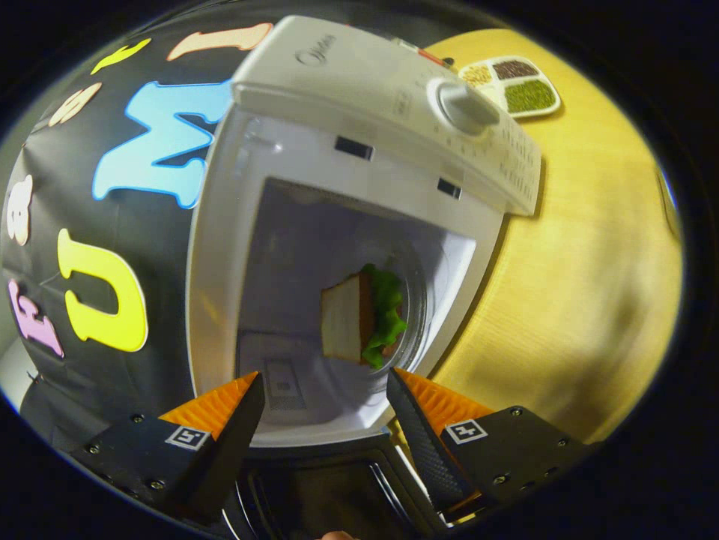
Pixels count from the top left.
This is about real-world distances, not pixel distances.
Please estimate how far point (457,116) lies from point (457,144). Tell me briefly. That's roughly 0.7 inches.
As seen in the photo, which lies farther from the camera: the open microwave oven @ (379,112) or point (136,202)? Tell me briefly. Point (136,202) is deeper.
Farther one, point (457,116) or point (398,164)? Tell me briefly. Point (398,164) is the farther one.
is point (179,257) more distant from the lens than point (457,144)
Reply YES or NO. YES
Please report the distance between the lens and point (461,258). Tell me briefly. Around 7.9 inches.
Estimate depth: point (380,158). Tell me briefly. 4.7 inches from the camera.
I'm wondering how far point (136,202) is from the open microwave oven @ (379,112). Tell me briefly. Straight line: 19.1 inches.
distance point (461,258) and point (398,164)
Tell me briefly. Close to 4.6 inches.
